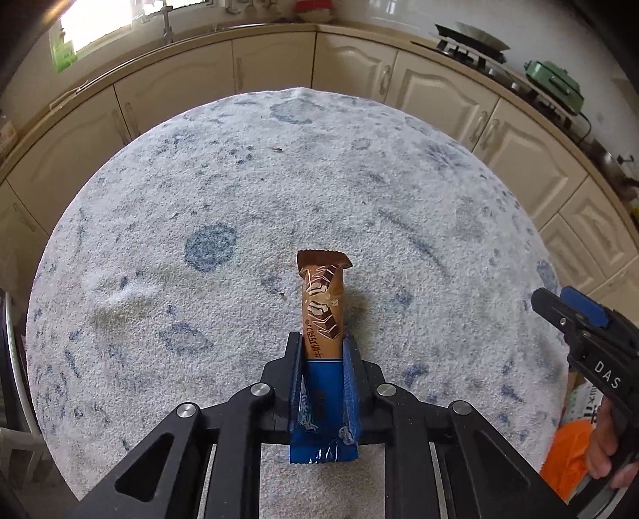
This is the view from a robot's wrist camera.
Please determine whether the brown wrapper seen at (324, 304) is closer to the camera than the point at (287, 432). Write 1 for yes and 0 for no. 0
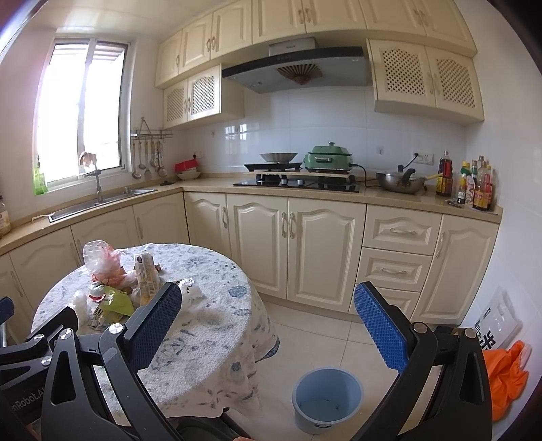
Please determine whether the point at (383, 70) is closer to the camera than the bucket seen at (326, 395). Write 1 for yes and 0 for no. 0
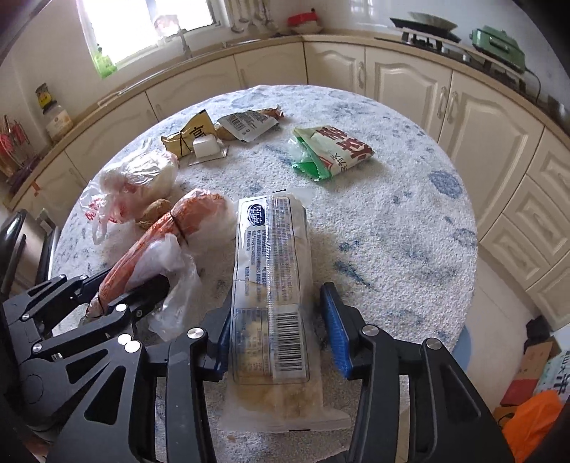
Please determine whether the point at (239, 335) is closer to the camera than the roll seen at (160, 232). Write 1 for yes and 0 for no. 1
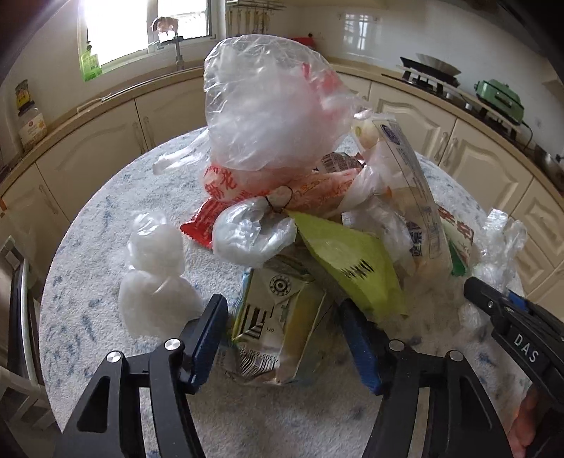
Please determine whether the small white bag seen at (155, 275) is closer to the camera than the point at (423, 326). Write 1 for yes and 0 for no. 1
